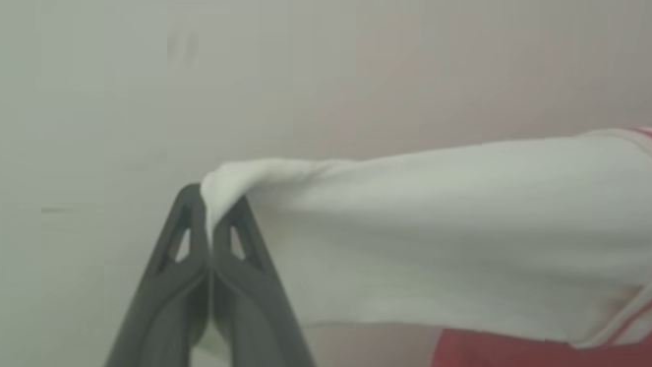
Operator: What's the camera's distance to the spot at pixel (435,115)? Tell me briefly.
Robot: 0.34 m or so.
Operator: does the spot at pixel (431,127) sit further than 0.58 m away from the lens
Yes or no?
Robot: no
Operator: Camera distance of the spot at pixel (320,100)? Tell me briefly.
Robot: Roughly 0.31 m.
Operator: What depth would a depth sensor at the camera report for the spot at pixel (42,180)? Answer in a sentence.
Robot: Its depth is about 0.29 m.
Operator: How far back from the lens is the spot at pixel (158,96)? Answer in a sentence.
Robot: It's 0.29 m away.
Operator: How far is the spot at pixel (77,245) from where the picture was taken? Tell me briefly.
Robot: About 0.33 m from the camera.
